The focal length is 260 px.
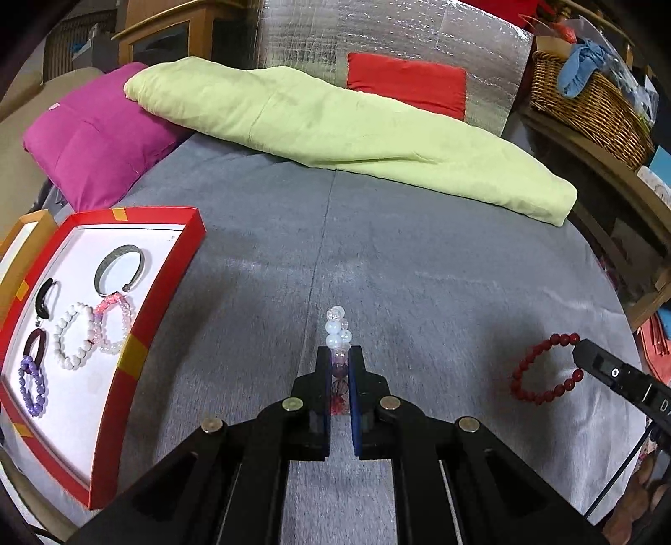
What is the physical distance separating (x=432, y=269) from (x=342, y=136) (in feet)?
0.776

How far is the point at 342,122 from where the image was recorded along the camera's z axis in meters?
0.335

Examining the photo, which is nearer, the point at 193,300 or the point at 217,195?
the point at 193,300

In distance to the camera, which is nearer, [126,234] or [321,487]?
[321,487]

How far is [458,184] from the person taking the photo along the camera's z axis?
0.354 m

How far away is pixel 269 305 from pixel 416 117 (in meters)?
0.422

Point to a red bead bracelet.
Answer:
[541,369]

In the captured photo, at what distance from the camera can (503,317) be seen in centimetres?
21.3

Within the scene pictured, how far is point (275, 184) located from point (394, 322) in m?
0.234

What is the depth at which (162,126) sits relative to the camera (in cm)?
31.0

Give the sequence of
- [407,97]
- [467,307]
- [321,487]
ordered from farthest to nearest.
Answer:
[407,97]
[467,307]
[321,487]

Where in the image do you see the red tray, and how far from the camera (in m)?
[167,276], 0.170 m

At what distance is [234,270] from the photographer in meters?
0.217

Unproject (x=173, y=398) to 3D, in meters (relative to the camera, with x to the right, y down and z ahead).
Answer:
(-0.109, 0.075, 0.138)

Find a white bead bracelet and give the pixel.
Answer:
(75, 335)

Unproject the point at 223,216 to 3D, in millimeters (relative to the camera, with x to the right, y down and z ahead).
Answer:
(-125, -79, 261)

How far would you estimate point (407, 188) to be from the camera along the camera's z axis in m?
0.352

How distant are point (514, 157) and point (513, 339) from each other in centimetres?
38.3

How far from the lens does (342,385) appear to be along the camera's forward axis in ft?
0.377

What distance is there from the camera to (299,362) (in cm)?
17.1

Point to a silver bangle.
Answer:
[119,268]

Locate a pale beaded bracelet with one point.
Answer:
(337,330)

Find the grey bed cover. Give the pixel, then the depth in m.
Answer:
[419, 260], 0.249 m
